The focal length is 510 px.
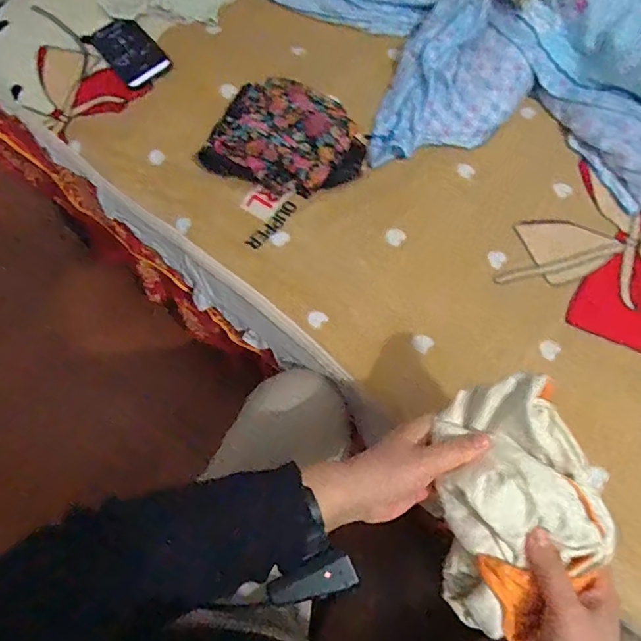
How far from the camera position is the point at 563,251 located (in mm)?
597

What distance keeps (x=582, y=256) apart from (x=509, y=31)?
1.009ft

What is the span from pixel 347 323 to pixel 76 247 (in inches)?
14.77

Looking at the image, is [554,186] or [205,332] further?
[205,332]

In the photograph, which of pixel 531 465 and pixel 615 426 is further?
pixel 615 426

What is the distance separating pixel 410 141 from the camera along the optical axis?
2.138 feet

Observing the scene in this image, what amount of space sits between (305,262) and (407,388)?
0.632 feet

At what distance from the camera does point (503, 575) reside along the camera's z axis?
0.387 m

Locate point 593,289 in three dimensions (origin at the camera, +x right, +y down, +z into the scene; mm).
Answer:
(313, -36, 579)

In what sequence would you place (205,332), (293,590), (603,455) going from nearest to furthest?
(293,590) < (603,455) < (205,332)

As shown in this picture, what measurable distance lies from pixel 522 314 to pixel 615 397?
124mm

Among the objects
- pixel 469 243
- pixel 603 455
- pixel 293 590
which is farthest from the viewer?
pixel 469 243

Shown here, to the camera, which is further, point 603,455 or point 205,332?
point 205,332

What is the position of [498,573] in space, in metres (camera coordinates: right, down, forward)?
(0.137, 0.194, 0.388)

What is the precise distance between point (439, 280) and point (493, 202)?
0.438 feet

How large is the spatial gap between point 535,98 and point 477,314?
0.347m

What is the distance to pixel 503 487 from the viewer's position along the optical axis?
378 millimetres

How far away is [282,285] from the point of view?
60.2 cm

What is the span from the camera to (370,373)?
0.554 metres

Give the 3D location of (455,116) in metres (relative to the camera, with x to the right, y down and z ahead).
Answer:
(0.173, -0.261, 0.649)

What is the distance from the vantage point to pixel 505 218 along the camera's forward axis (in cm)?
61.7

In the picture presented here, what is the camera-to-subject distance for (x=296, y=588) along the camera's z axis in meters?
0.370

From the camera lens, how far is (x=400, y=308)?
57.9 cm
